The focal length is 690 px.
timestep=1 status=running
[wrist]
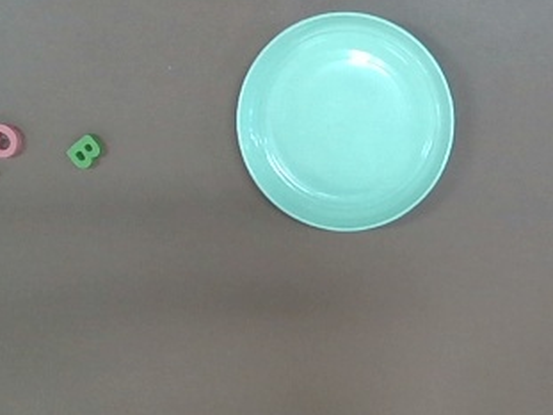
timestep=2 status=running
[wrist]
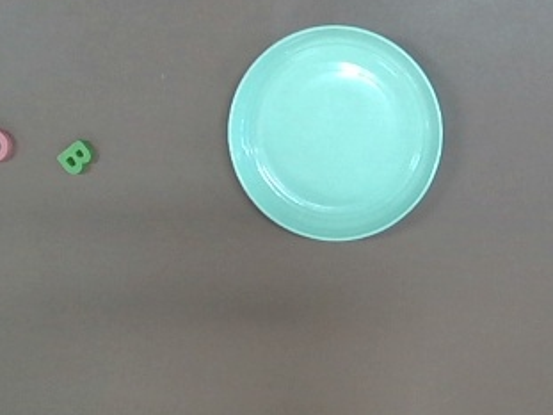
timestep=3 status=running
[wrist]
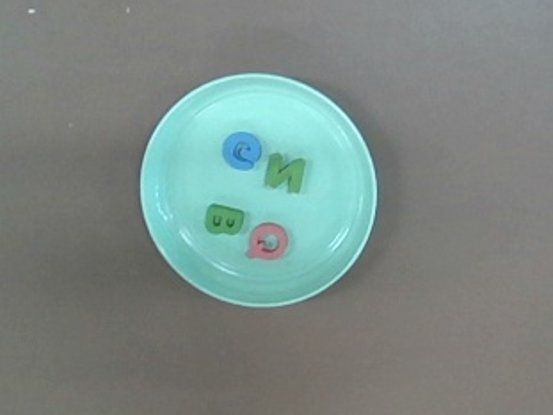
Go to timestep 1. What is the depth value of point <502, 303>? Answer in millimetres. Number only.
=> 659
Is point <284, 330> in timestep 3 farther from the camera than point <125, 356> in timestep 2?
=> No
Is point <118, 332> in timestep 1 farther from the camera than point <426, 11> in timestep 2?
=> Yes
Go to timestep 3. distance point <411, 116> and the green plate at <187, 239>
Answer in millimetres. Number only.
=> 221
